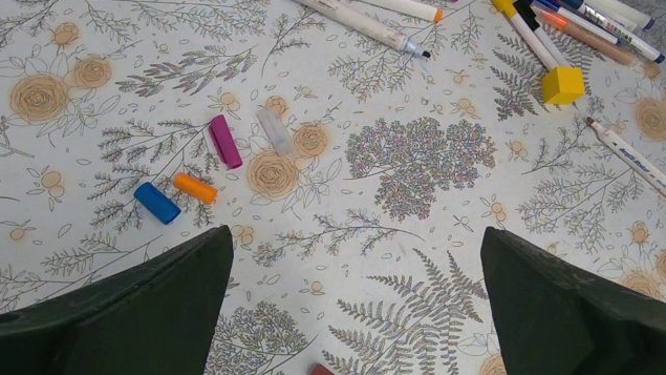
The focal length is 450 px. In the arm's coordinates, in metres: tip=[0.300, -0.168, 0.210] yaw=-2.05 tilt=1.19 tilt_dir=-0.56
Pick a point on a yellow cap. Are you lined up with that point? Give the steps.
Yellow cap: at (562, 84)
Where the gripper would land, going straight down: (308, 288)
Offset right in the image ~ 0.215 m
Offset up in the image ~ 0.175 m
Image right, in the arm's axes = (cos(yaw), sin(yaw)) = (cos(-2.05), sin(-2.05)) = (-0.461, -0.887)
Image up, in the arm's axes = (-sin(yaw), cos(yaw)) = (0.887, -0.461)
Move = offset right * image right + offset up * image up = 0.215 * (-0.461, -0.887) + 0.175 * (0.887, -0.461) = (0.056, -0.271) m
Target = tip + move = (0.300, -0.168) + (0.056, -0.271) = (0.356, -0.439) m
Distance to move = sqrt(0.056**2 + (-0.271)**2) = 0.277 m
Lined up (within 0.02 m)? 0.277 >= 0.02, so no
